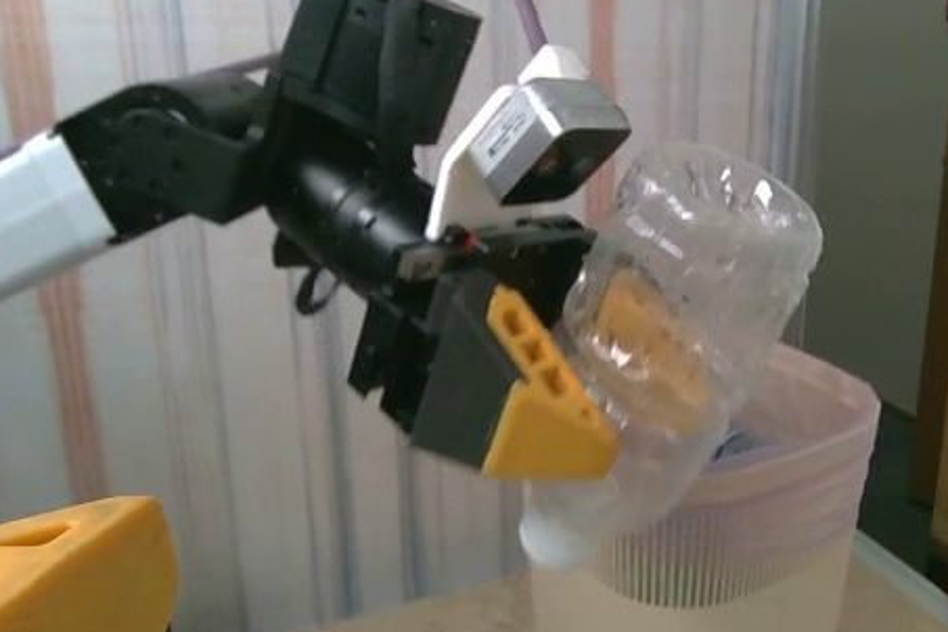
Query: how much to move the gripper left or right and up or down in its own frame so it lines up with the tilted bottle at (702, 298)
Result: 4.0cm right and 5.4cm down.
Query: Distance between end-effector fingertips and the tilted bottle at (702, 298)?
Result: Approximately 15.9cm.
